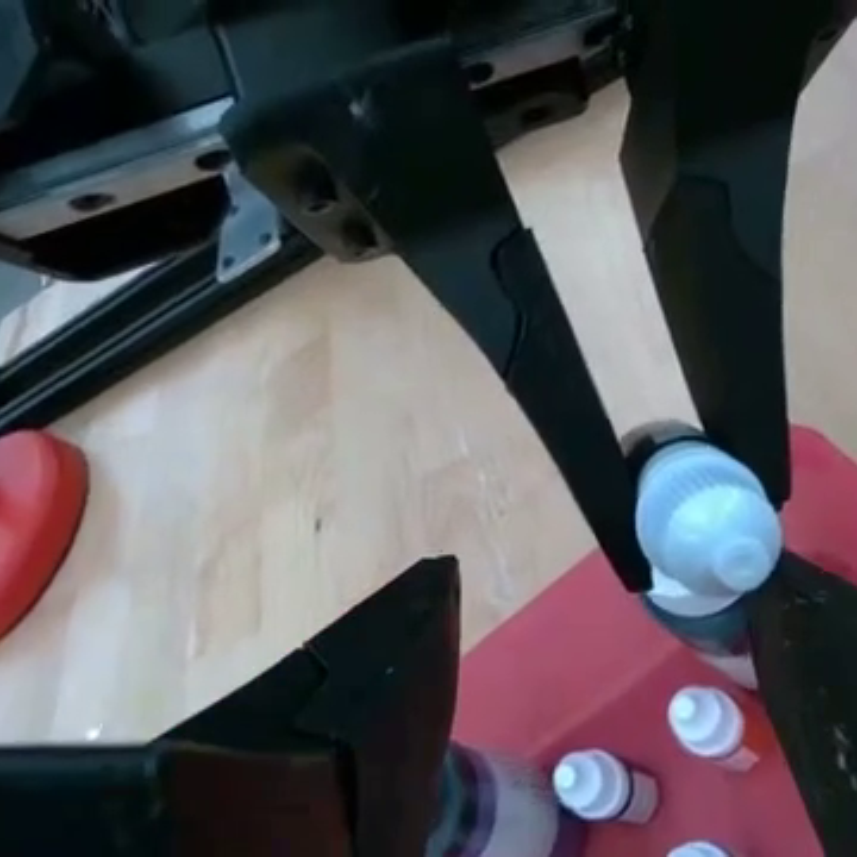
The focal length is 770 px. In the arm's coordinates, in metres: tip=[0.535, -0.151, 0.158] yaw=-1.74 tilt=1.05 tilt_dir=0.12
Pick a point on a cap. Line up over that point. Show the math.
Cap: at (712, 529)
Going straight down, the gripper lands at: (596, 570)
Gap right in the image ≈ 0.020 m
Gap up in the image ≈ -0.006 m (as if seen from straight overhead; perspective puts the point's pixel above the landing spot)
Image right, in the arm's axes = (cos(yaw), sin(yaw)) = (cos(-1.74), sin(-1.74)) = (-0.168, -0.986)
Image up, in the arm's axes = (-sin(yaw), cos(yaw)) = (0.986, -0.168)
Move = gap right * image right + gap up * image up = 0.020 * (-0.168, -0.986) + (-0.006) * (0.986, -0.168) = (-0.009, -0.019) m
Goal = tip + move = (0.535, -0.151) + (-0.009, -0.019) = (0.526, -0.170) m
Length of the move = sqrt((-0.009)^2 + (-0.019)^2) = 0.021 m
Lined up before moving (within 0.02 m)? 0.021 >= 0.02, so no
